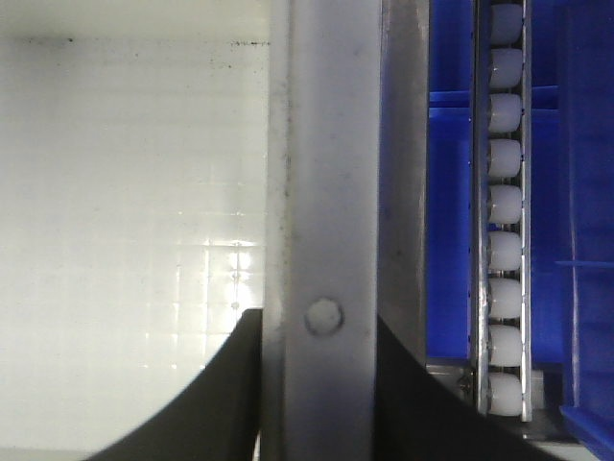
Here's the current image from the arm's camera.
Q1. Which is the far one, the spot at pixel column 387, row 343 or the spot at pixel column 101, row 61?
A1. spot at pixel column 101, row 61

Q2. What's the distance to the spot at pixel column 129, row 23 from the camera position? Report lengths in centimetres.
A2. 27.7

Q3. Find the distance between the spot at pixel column 566, row 199 and the camera. Report lengths in centimetres.
A3. 32.8

Q4. Work out how far the spot at pixel column 146, row 38 is from the camera's viewpoint. Report lengths in centimetres.
A4. 29.9

Q5. Depth of the spot at pixel column 591, row 19 from the viewer? Report lengths in centimetres.
A5. 31.9

